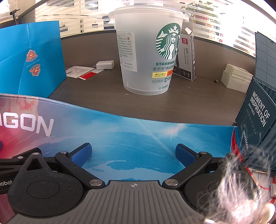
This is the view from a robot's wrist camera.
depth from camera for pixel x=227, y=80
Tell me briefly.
The depth is 28.5 cm.
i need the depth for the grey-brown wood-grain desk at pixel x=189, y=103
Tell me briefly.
The camera is 24.0 cm from the grey-brown wood-grain desk at pixel x=189, y=103.
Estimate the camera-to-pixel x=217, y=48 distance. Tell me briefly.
Approximately 28.5 cm.
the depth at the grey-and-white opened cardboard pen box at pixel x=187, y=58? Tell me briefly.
The grey-and-white opened cardboard pen box at pixel x=187, y=58 sits about 28.8 cm away.
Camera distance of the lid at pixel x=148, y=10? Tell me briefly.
Somewhere near 14.8 cm.
